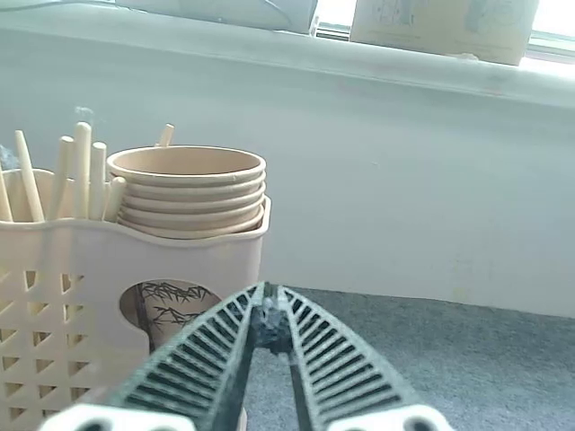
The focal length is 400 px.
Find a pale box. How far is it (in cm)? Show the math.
Position in the image: (440, 21)
Edge pixels: (350, 32), (530, 32)
Apparent size = 530 − 350 = 180 px
True size ≈ 17.7 cm
Depth = focal length × true size / apparent size = 400 × 17.7 / 180 = 39.3 cm
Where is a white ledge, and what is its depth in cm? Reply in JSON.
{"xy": [422, 75], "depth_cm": 39.7}
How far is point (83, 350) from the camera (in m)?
0.192
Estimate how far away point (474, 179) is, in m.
0.444
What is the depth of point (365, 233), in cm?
46.7
